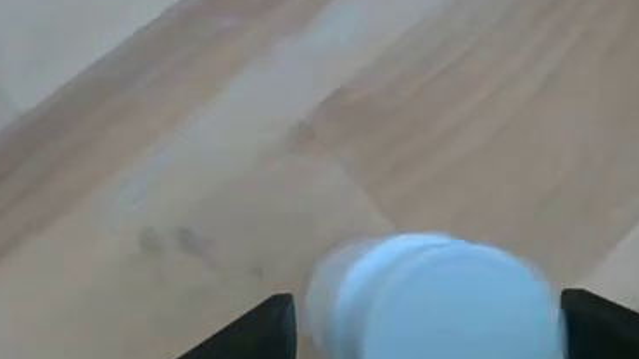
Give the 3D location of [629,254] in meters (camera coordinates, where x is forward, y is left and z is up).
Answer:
(0.177, -0.104, -0.025)

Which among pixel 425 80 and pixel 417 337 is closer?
pixel 417 337

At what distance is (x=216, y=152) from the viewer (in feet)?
0.539

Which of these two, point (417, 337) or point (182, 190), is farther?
point (182, 190)

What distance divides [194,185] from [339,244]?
4.5cm

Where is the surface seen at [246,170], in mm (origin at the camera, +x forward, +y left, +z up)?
(165, 21, 3)

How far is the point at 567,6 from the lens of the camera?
0.605 ft

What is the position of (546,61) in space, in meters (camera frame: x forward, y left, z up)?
(0.181, -0.075, 0.039)

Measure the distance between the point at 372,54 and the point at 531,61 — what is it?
54 mm

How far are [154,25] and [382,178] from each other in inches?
3.11

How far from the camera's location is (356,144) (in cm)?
17.0

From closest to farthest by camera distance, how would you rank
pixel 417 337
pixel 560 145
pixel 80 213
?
1. pixel 417 337
2. pixel 80 213
3. pixel 560 145

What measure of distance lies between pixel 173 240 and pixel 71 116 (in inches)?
1.72

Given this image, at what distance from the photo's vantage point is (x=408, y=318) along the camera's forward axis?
8.9cm

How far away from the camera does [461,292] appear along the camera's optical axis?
0.090 m

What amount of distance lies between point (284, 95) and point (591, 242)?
110mm

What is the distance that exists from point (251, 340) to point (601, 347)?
55 mm

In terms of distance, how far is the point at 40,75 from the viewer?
0.161m

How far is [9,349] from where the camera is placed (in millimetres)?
152

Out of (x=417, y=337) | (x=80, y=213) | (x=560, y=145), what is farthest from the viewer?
(x=560, y=145)

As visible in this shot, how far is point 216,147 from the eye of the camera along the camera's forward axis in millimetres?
165

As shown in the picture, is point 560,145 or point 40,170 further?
point 560,145

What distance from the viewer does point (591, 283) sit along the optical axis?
17.4cm
